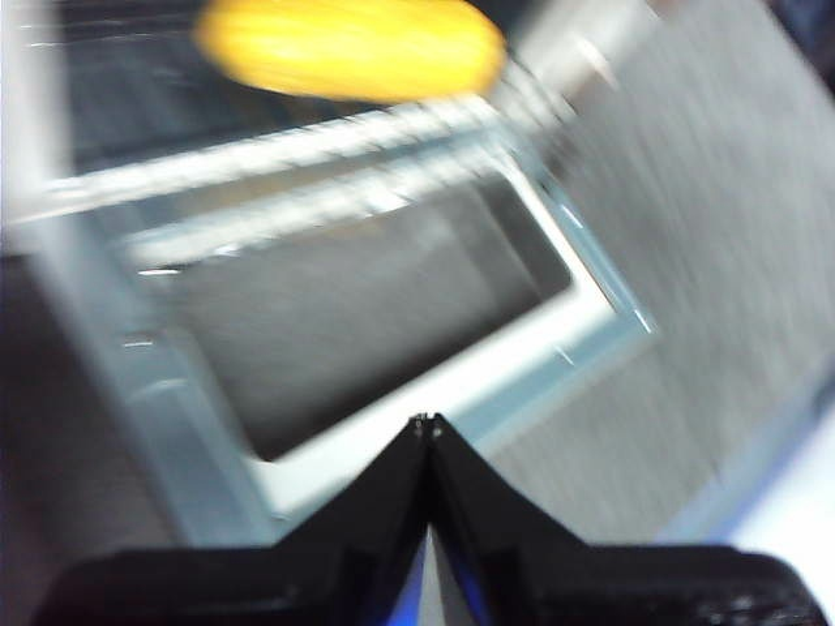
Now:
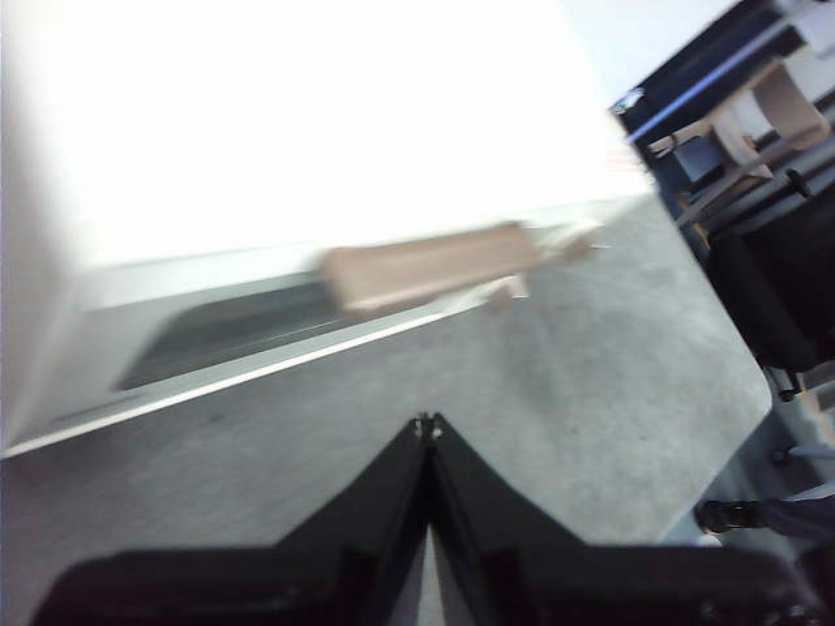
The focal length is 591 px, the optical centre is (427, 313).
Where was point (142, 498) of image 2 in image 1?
[186, 317]
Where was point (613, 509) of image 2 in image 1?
[740, 358]
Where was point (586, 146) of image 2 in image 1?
out of view
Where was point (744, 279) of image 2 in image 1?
out of view
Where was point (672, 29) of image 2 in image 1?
out of view
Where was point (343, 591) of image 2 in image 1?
on the gripper
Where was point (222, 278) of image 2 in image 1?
out of view
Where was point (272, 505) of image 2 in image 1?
[333, 332]
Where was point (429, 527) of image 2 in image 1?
on the gripper
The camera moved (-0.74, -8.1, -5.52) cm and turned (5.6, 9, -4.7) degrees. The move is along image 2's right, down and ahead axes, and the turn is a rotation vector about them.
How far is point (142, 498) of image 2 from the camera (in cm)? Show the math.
In image 1: (186, 317)
Lens distortion: small
Corrected for the turn = (186, 317) rotated by (-5.6, -9, 4.7) degrees = (66, 352)
Parallax in y = 352 − 498 = -146 px
Pixels from centre = 352 − 313 = 39 px
Depth = (focal length × move down − pixels from centre × move ahead) / parallax = (591 × (-8.1) − 39 × (-5.52)) / (-146) = (-4787.1 − (-215.28)) / (-146) = -4571.82 / (-146) = 31.3 cm
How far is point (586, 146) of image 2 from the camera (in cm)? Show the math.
In image 1: out of view, so can't triangulate
Estimated depth ≈ 36.6 cm
